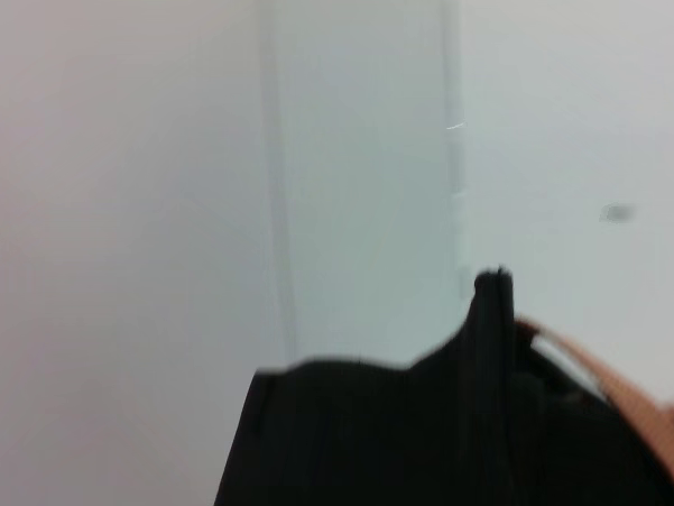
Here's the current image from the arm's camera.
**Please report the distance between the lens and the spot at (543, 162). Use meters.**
Looks like 0.921 meters.

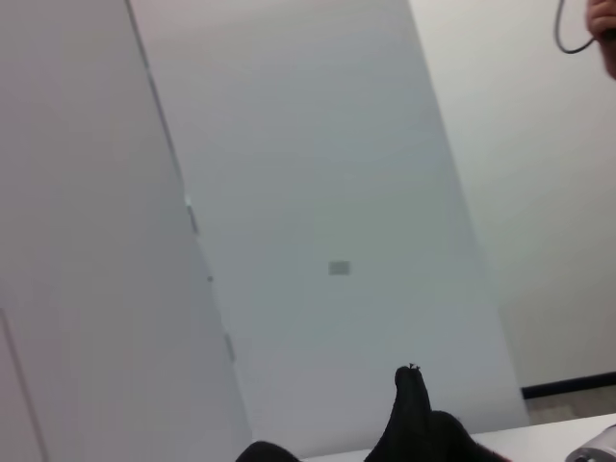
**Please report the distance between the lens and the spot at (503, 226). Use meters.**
Looks like 2.254 meters.

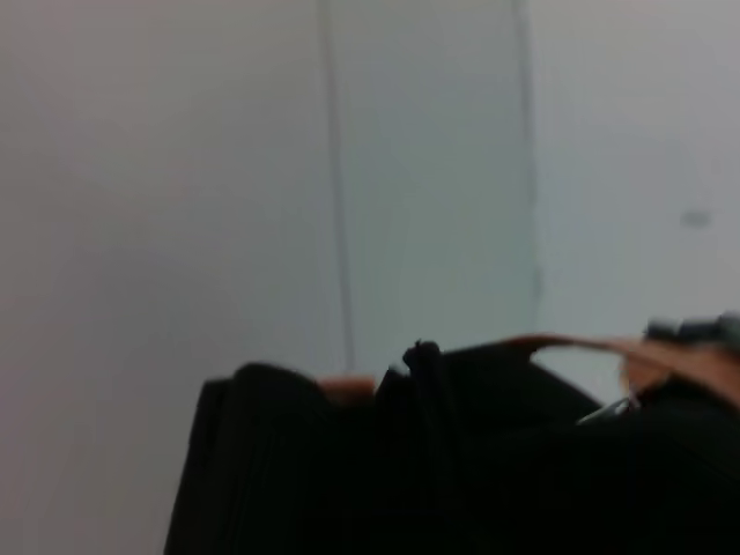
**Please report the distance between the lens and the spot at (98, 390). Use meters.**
Looks like 0.528 meters.

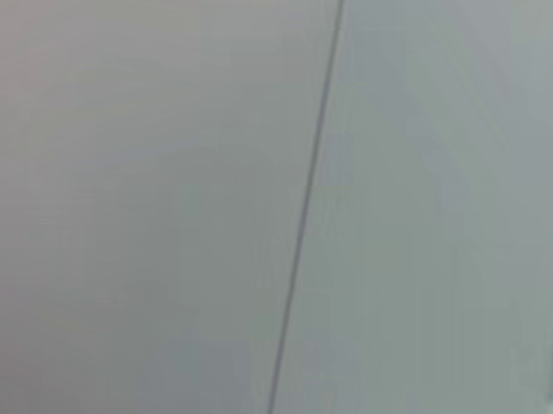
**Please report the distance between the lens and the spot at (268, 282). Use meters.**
Looks like 0.686 meters.

